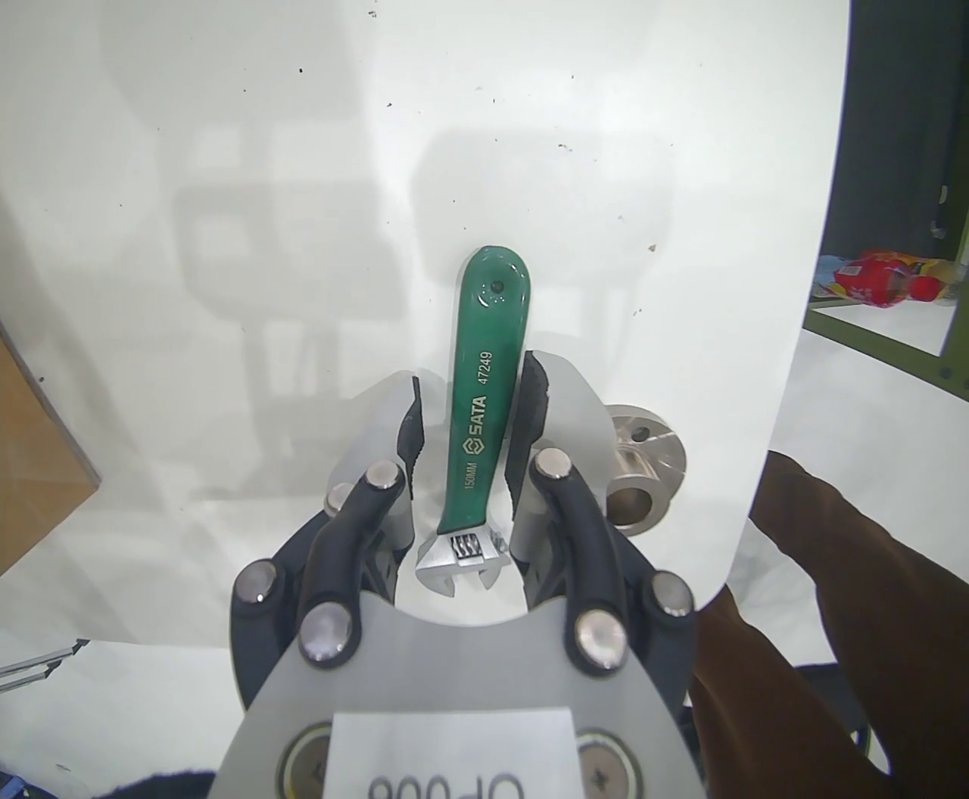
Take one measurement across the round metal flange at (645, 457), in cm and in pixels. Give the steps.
True size ≈ 4.3 cm
Edge pixels: (645, 530), (646, 411)
Apparent size = √((646 - 645)² + (530 - 411)²) = 119 px
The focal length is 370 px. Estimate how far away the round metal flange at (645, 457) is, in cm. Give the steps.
Depth = focal length · true size / apparent size = 370 · 4.3 / 119 = 13.4 cm
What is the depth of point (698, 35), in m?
0.081
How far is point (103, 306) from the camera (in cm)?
11.9
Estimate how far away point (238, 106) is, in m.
0.093
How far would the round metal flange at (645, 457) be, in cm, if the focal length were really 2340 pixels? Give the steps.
Depth = focal length · true size / apparent size = 2340 · 4.3 / 119 = 84.6 cm
